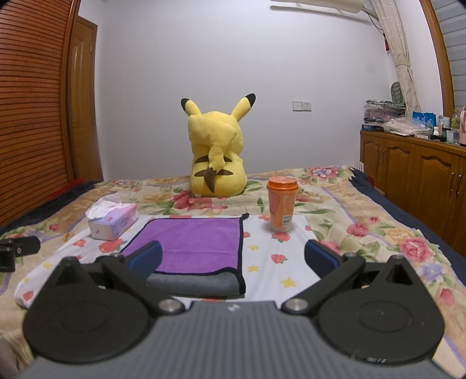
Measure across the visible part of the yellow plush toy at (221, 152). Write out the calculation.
True size ≈ 36.1 cm
Opposite edges: (219, 111), (225, 196)
Size in the image = √((225 - 219)² + (196 - 111)²) = 85 px
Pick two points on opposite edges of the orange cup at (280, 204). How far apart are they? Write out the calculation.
True size ≈ 6.6 cm
Opposite edges: (269, 204), (294, 204)
Size in the image = 294 - 269 = 25 px
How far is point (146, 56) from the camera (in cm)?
161.3
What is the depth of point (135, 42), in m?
1.56
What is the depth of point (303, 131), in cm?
181.0
